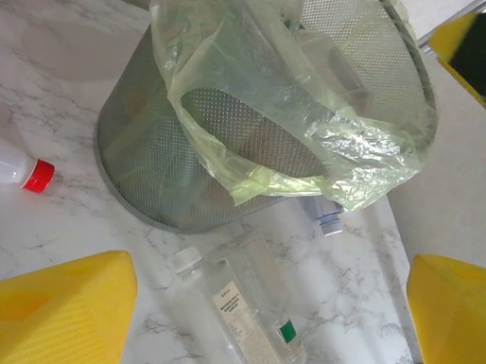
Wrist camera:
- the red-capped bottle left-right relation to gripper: left
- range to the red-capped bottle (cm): 31.7
